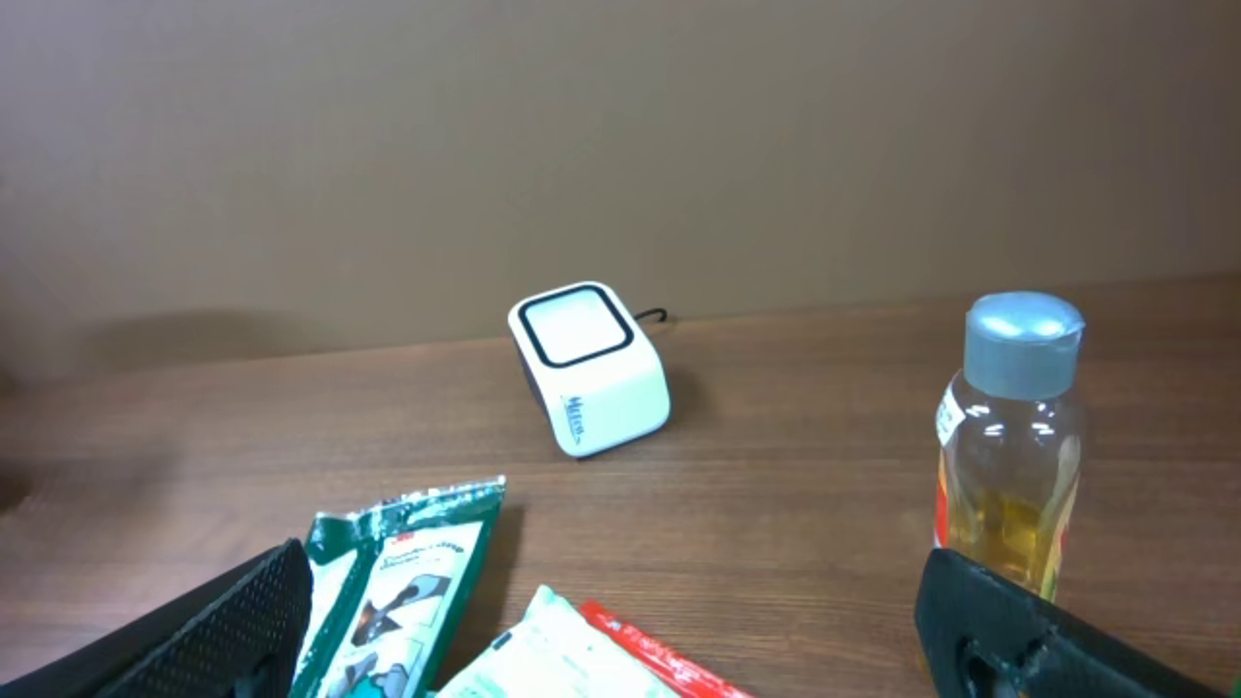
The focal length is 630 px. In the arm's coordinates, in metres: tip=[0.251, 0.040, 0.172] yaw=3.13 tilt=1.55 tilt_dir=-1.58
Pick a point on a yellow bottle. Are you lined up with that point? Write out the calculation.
Yellow bottle: at (1009, 456)
Spot straight below the gripper: below the picture
Offset right in the picture ≈ 0.119 m
Offset up in the picture ≈ 0.099 m
Picture right, in the arm's axes = (cos(yaw), sin(yaw)) = (cos(3.13), sin(3.13)) = (-1.000, 0.012)
Picture up, in the arm's axes = (-sin(yaw), cos(yaw)) = (-0.012, -1.000)
Move = offset right · picture right + offset up · picture up = 0.119 · (-1.000, 0.012) + 0.099 · (-0.012, -1.000) = (-0.120, -0.098) m
New position = tip + move = (0.251, 0.040) + (-0.120, -0.098) = (0.131, -0.058) m
Distance to move = √((-0.120)² + (-0.098)²) = 0.155 m
Lined up (within 0.02 m)? 0.155 ≥ 0.02, so no
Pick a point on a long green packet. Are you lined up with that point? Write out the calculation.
Long green packet: at (398, 580)
Spot straight below the gripper: below the picture
Offset right in the picture ≈ -0.144 m
Offset up in the picture ≈ 0.174 m
Picture right, in the arm's axes = (cos(yaw), sin(yaw)) = (cos(3.13), sin(3.13)) = (-1.000, 0.012)
Picture up, in the arm's axes = (-sin(yaw), cos(yaw)) = (-0.012, -1.000)
Move = offset right · picture right + offset up · picture up = -0.144 · (-1.000, 0.012) + 0.174 · (-0.012, -1.000) = (0.142, -0.176) m
New position = tip + move = (0.251, 0.040) + (0.142, -0.176) = (0.393, -0.136) m
Distance to move = √(0.142² + (-0.176)²) = 0.226 m
Lined up (within 0.02 m)? 0.226 ≥ 0.02, so no
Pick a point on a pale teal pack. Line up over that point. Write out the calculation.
Pale teal pack: at (559, 656)
Spot straight below the gripper: below the picture
Offset right in the picture ≈ -0.052 m
Offset up in the picture ≈ 0.118 m
Picture right, in the arm's axes = (cos(yaw), sin(yaw)) = (cos(3.13), sin(3.13)) = (-1.000, 0.012)
Picture up, in the arm's axes = (-sin(yaw), cos(yaw)) = (-0.012, -1.000)
Move = offset right · picture right + offset up · picture up = -0.052 · (-1.000, 0.012) + 0.118 · (-0.012, -1.000) = (0.051, -0.119) m
New position = tip + move = (0.251, 0.040) + (0.051, -0.119) = (0.302, -0.079) m
Distance to move = √(0.051² + (-0.119)²) = 0.129 m
Lined up before moving (within 0.02 m)? 0.129 ≥ 0.02, so no
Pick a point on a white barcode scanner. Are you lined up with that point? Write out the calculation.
White barcode scanner: at (588, 369)
Spot straight below the gripper: below the picture
Offset right in the picture ≈ -0.043 m
Offset up in the picture ≈ 0.323 m
Picture right, in the arm's axes = (cos(yaw), sin(yaw)) = (cos(3.13), sin(3.13)) = (-1.000, 0.012)
Picture up, in the arm's axes = (-sin(yaw), cos(yaw)) = (-0.012, -1.000)
Move = offset right · picture right + offset up · picture up = -0.043 · (-1.000, 0.012) + 0.323 · (-0.012, -1.000) = (0.039, -0.324) m
New position = tip + move = (0.251, 0.040) + (0.039, -0.324) = (0.290, -0.284) m
Distance to move = √(0.039² + (-0.324)²) = 0.326 m
Lined up (within 0.02 m)? 0.326 ≥ 0.02, so no
